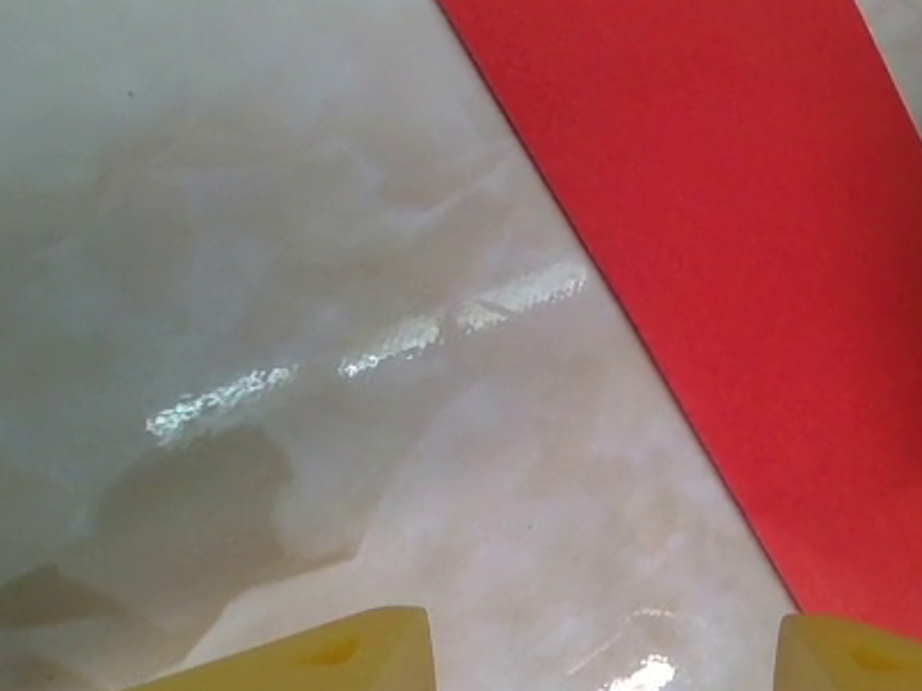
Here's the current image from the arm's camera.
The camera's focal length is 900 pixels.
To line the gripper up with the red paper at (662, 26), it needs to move one centimetre right.
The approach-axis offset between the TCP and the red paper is eleven centimetres.
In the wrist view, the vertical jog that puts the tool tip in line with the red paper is five centimetres up.
